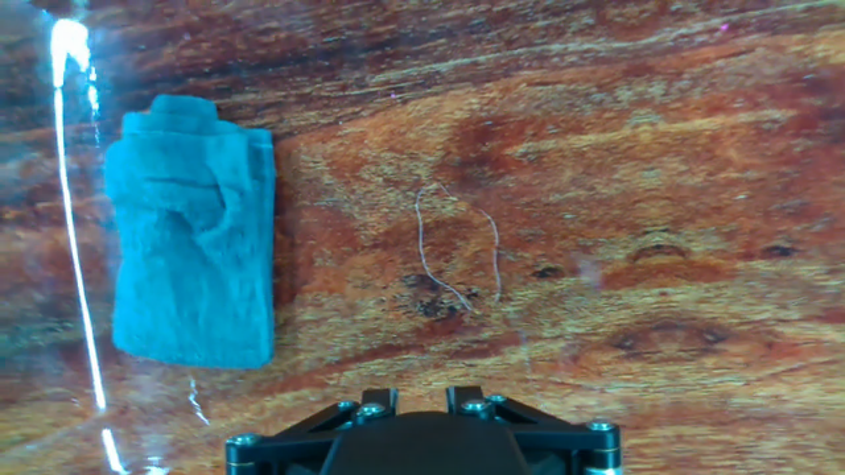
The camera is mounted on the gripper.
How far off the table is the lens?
approximately 0.434 meters
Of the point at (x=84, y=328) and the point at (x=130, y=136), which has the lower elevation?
the point at (x=84, y=328)
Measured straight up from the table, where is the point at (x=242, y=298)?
approximately 0.022 meters
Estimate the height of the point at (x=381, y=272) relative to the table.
approximately 0.000 meters
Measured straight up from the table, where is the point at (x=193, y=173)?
approximately 0.040 meters
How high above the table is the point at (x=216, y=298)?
approximately 0.031 meters
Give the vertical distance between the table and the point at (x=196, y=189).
approximately 0.042 meters
